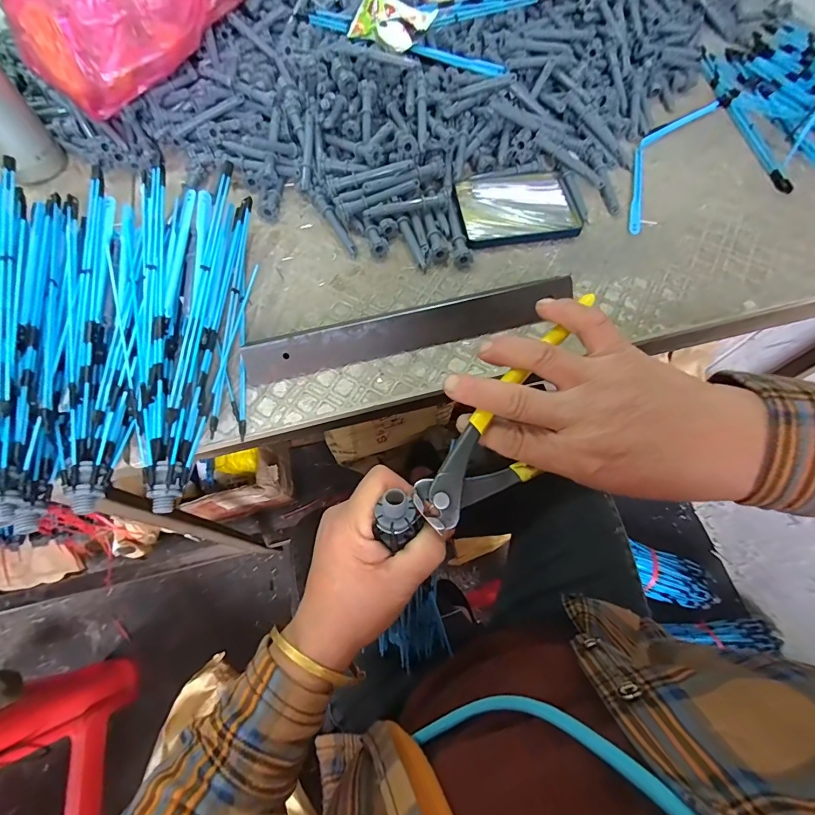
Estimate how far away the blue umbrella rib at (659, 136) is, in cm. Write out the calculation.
Endpoints: (715, 99), (630, 234)
Real span ≈ 19.5 cm
Span in pixels = √((715 − 630)² + (234 − 99)²) = 160 px
Focal length ≈ 410 px
Distance = focal length × real span / span in pixels = 410 × 19.5 / 160 = 50.0 cm
